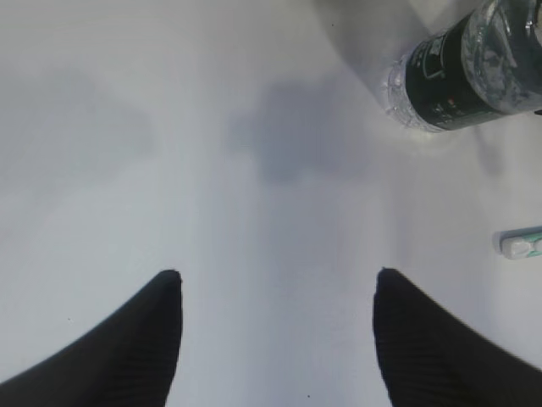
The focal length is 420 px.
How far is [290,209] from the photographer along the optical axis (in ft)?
0.91

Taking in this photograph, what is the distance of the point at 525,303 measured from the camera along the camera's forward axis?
1.024 feet

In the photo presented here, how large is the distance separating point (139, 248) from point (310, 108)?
0.14 meters

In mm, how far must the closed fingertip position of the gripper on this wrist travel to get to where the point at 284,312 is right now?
163

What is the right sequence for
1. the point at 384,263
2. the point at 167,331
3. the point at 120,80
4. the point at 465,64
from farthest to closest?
the point at 384,263 → the point at 120,80 → the point at 465,64 → the point at 167,331

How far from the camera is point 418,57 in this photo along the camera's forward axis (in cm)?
24.2

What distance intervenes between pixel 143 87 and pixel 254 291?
146 millimetres

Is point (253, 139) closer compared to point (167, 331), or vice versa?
point (167, 331)

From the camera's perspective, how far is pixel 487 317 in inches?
12.05

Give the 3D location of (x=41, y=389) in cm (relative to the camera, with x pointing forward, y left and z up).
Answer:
(6.4, 3.5, -3.1)

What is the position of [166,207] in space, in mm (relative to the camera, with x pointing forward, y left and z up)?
(261, 66, -11)

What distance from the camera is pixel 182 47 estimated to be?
262 mm

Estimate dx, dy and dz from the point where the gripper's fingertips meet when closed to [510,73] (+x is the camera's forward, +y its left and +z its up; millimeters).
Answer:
(65, -103, 83)

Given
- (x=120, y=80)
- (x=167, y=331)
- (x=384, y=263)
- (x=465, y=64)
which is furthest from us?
(x=384, y=263)

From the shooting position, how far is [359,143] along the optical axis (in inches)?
11.24

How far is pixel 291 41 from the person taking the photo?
27.6 centimetres

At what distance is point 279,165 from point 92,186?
11.6cm

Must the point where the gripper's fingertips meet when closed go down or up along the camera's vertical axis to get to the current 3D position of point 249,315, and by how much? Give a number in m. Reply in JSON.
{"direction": "down", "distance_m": 0.050}

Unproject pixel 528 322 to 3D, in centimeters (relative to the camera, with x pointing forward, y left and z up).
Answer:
(31.3, -19.2, -9.9)

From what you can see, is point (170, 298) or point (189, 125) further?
point (189, 125)

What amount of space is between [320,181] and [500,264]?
0.15 m

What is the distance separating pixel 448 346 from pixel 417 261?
8.93 inches

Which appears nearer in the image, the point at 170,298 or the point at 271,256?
the point at 170,298

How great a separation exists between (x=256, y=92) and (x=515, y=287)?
0.776 feet

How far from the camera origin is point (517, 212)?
0.31 meters

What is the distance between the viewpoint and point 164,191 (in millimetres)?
260

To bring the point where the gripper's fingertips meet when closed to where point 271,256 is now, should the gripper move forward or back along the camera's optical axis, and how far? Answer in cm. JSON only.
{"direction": "forward", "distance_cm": 15.4}
